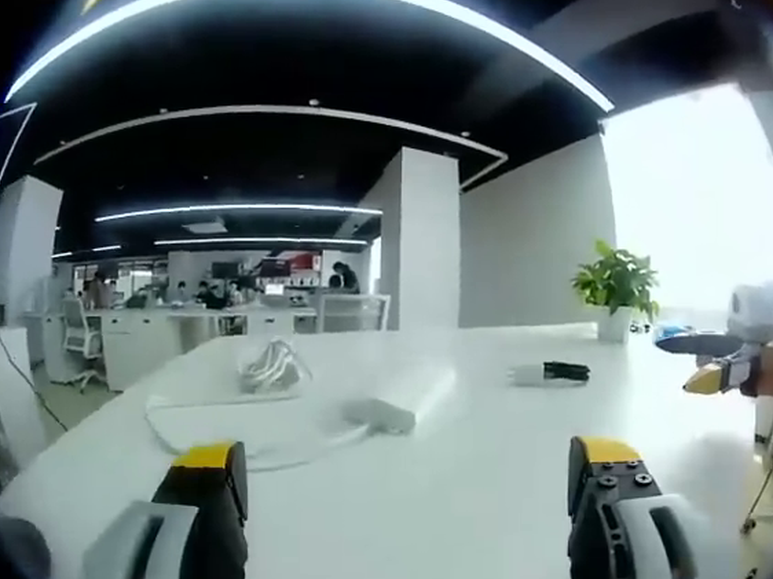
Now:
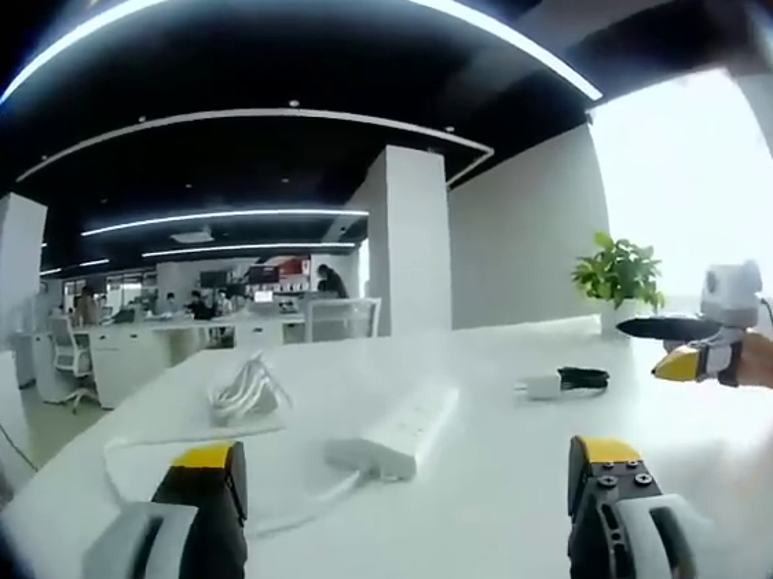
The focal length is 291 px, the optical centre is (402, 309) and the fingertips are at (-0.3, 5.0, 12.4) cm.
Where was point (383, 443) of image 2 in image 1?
[388, 401]
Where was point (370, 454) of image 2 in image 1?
[377, 412]
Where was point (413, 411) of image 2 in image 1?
[416, 383]
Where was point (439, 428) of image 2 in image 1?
[436, 398]
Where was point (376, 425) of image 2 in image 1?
[385, 389]
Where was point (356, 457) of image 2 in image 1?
[365, 414]
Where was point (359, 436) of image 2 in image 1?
[371, 396]
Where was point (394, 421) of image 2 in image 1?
[399, 388]
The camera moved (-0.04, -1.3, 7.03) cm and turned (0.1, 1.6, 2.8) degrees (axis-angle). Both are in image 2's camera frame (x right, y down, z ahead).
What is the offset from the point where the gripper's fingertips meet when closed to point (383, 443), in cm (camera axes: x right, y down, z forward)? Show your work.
Match in image 1: (388, 401)
Lens distortion: too large to triangulate
Depth by eye ≈ 22.8 cm
Right of the camera ≈ -1.7 cm
Down from the camera ≈ 11.3 cm
From the fingertips = (right, down, depth) − fingertips = (-1.7, 11.3, 22.8) − (-0.3, 5.0, 12.4) = (-1.4, 6.3, 10.4) cm
Would the fingertips close on that exact spot? no
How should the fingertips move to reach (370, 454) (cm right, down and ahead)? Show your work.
Match in image 1: (377, 412)
Lens distortion: too large to triangulate
Depth by eye ≈ 22.8 cm
Right of the camera ≈ -2.7 cm
Down from the camera ≈ 12.5 cm
From the fingertips = (right, down, depth) − fingertips = (-2.7, 12.5, 22.8) − (-0.3, 5.0, 12.4) = (-2.4, 7.5, 10.4) cm
Would the fingertips close on that exact spot? no
